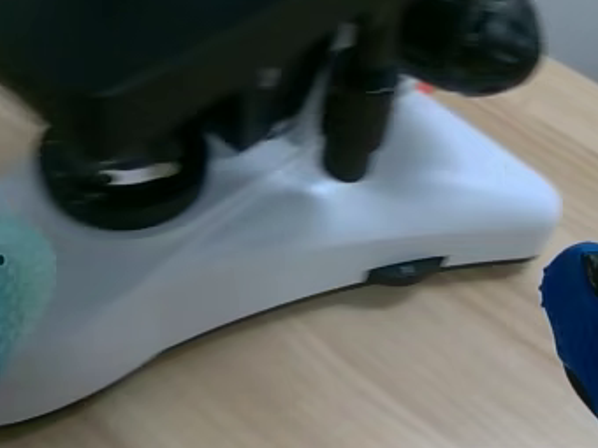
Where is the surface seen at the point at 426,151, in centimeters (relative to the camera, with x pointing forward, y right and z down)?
(32.9, 6.1, -3.4)

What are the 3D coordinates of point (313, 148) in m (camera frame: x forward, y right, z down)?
(0.298, 0.007, -0.032)

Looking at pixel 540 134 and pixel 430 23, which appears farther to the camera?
pixel 540 134

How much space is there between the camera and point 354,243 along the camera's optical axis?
30.1cm

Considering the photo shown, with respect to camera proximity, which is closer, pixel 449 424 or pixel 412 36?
pixel 412 36

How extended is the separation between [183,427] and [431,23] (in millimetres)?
189

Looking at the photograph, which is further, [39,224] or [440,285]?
[440,285]

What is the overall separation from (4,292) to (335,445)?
0.204 meters

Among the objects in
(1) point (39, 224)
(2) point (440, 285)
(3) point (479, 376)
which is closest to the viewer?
(1) point (39, 224)

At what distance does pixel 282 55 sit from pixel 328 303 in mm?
178

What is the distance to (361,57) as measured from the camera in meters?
0.227

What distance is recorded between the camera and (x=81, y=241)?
0.254 m

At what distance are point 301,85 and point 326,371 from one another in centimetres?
12.9

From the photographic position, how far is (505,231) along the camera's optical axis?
335 millimetres

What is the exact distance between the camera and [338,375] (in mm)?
307

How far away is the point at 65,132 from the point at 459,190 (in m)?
0.219

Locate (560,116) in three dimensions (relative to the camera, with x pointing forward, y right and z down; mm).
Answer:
(457, 177, -73)

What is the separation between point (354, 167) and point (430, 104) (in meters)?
0.111

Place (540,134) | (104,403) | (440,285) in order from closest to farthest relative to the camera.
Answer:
(104,403)
(440,285)
(540,134)

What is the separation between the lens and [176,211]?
26.0 centimetres

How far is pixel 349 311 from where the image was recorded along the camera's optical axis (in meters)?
0.329

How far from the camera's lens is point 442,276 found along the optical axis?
349 mm

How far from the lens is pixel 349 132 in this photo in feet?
0.818
